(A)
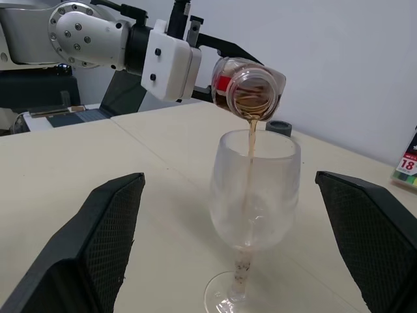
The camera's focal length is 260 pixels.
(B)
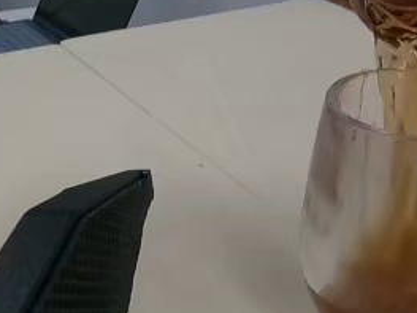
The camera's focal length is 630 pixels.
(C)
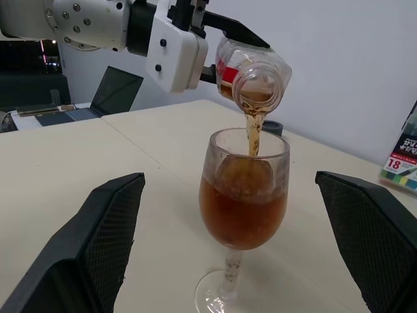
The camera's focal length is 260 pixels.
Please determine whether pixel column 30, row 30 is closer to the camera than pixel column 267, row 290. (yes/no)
yes
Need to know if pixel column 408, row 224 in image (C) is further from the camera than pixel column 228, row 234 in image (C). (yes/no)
no
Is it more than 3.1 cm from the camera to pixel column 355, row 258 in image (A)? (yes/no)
yes
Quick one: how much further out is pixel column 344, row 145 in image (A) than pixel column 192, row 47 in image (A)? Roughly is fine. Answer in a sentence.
Measured from the camera, pixel column 344, row 145 in image (A) sits behind pixel column 192, row 47 in image (A) by 42 cm.
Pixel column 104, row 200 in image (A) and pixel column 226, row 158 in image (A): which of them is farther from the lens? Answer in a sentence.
Of the pair pixel column 104, row 200 in image (A) and pixel column 226, row 158 in image (A), the one farther out is pixel column 226, row 158 in image (A).
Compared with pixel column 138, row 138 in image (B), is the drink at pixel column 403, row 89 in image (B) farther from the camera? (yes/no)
no
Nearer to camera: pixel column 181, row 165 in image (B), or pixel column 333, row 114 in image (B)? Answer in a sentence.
In the comparison between pixel column 181, row 165 in image (B) and pixel column 333, row 114 in image (B), the closer to the camera is pixel column 333, row 114 in image (B).
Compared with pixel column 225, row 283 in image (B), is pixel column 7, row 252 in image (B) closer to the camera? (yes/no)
yes
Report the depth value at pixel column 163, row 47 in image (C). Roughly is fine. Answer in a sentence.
The z-distance from the camera to pixel column 163, row 47 in image (C) is 18 cm.
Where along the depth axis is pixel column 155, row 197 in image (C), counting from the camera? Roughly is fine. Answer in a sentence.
Pixel column 155, row 197 in image (C) appears at a camera distance of 39 cm.
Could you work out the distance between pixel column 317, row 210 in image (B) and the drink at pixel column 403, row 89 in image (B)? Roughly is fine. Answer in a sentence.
The vector from pixel column 317, row 210 in image (B) to the drink at pixel column 403, row 89 in image (B) has a length of 5 cm.
